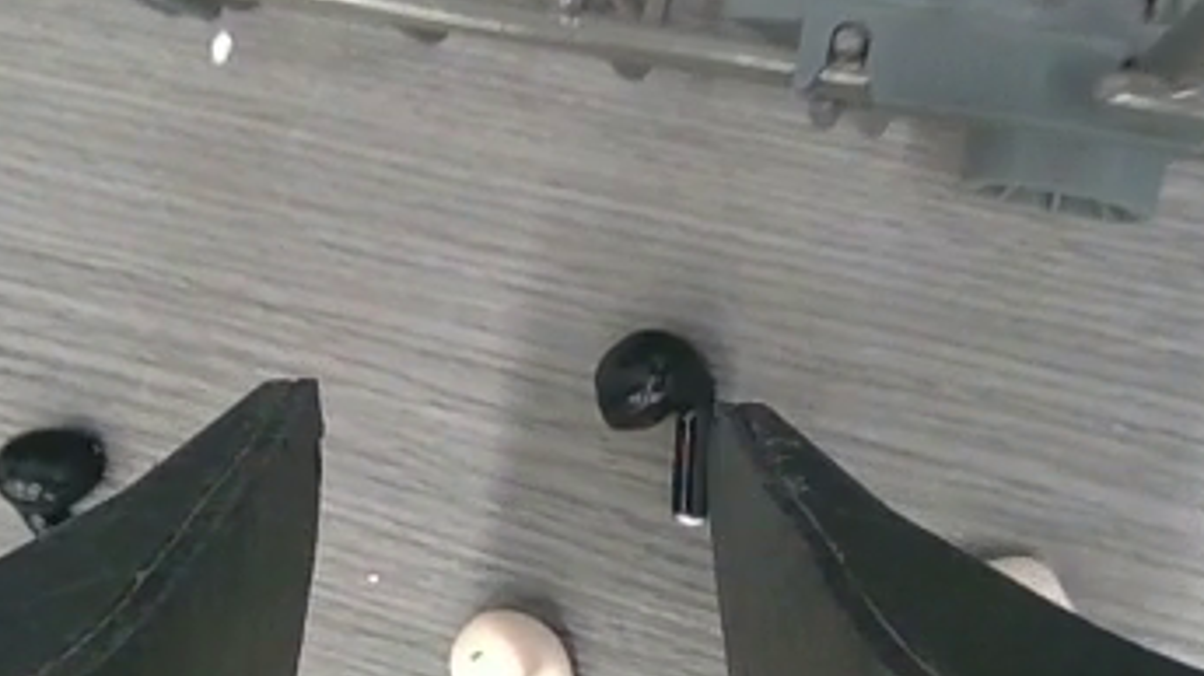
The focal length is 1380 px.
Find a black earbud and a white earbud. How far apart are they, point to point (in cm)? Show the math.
Black earbud: at (50, 471), depth ≈ 23.7 cm
White earbud: at (509, 660), depth ≈ 21.6 cm
Difference across the image ≈ 8.4 cm
Depth difference = 23.7 − 21.6 = 2.1 cm
Distance = √(difference across the image² + depth difference²) = √(8.4² + 2.1²) = 8.7 cm
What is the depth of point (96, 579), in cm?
9.2
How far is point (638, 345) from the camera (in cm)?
21.7
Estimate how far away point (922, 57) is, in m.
0.134
